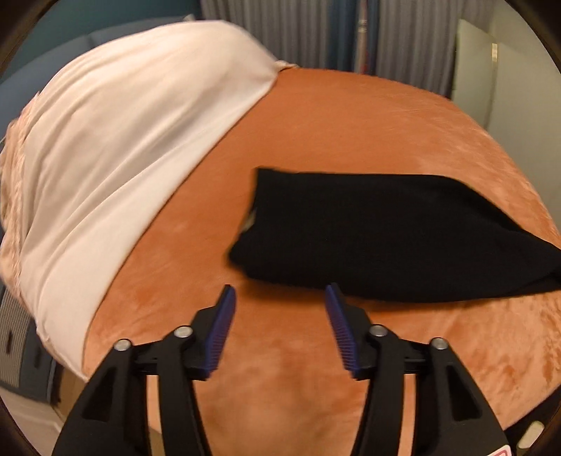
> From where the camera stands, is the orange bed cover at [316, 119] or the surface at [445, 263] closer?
Of the surface at [445, 263] and the orange bed cover at [316, 119], the one nearer the lens is the surface at [445, 263].
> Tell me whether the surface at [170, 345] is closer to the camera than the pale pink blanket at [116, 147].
Yes
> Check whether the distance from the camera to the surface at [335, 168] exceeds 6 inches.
Yes
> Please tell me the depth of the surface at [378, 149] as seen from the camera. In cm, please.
The depth of the surface at [378, 149] is 41.2 centimetres.
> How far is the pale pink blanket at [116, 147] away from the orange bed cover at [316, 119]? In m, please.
The pale pink blanket at [116, 147] and the orange bed cover at [316, 119] are 0.490 metres apart.
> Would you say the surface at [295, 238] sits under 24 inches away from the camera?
Yes
